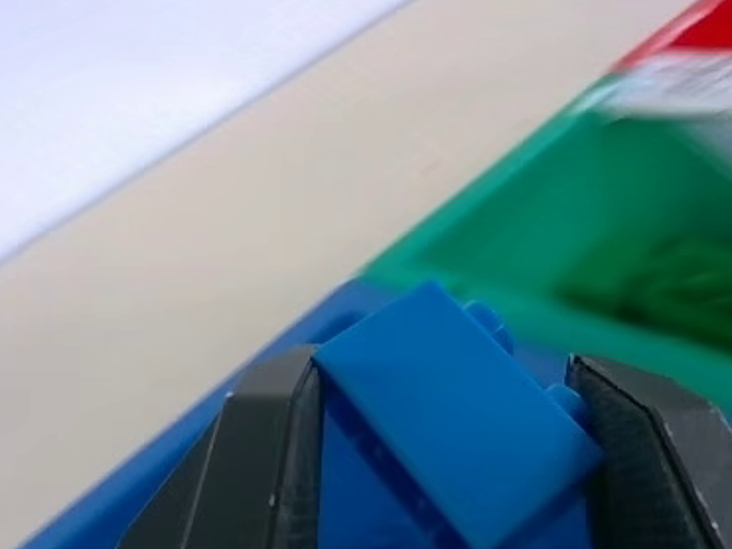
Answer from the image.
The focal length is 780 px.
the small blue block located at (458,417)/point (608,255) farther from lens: Point (608,255).
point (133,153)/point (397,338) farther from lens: Point (133,153).
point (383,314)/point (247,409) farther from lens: Point (383,314).
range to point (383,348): 10 centimetres.
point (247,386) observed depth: 9 centimetres.
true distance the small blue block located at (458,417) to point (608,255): 18 centimetres.
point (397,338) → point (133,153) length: 50 centimetres.
